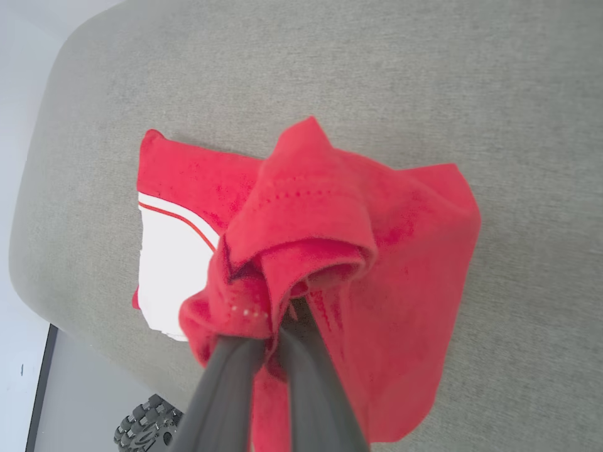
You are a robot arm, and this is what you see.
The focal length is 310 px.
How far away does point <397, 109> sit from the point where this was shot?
22.0cm
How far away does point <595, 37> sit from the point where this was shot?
18.8cm
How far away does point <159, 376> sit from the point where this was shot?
28.8cm
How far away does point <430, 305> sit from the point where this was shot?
18.2cm
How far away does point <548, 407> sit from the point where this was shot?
17.3cm
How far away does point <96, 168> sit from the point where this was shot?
36.4cm
